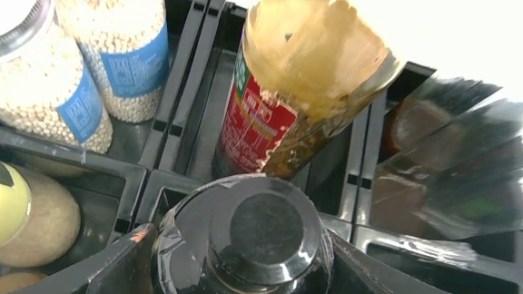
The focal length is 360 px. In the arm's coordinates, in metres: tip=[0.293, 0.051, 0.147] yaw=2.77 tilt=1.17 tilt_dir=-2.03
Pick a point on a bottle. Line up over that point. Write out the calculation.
Bottle: at (241, 267)
Where the gripper would land: (234, 235)
Gap right in the picture ≈ -0.010 m
Gap up in the picture ≈ -0.018 m
Picture right, in the arm's axes = (cos(yaw), sin(yaw)) = (cos(2.77), sin(2.77)) = (-0.932, 0.363)
Picture up, in the arm's axes = (-sin(yaw), cos(yaw)) = (-0.363, -0.932)
Move = gap right · picture right + gap up · picture up = -0.010 · (-0.932, 0.363) + (-0.018) · (-0.363, -0.932) = (0.016, 0.013) m
Goal = tip + move = (0.293, 0.051) + (0.016, 0.013) = (0.309, 0.064) m
Distance to move = √(0.016² + 0.013²) = 0.021 m
Lined up to begin with (within 0.02 m)? 0.021 ≥ 0.02, so no
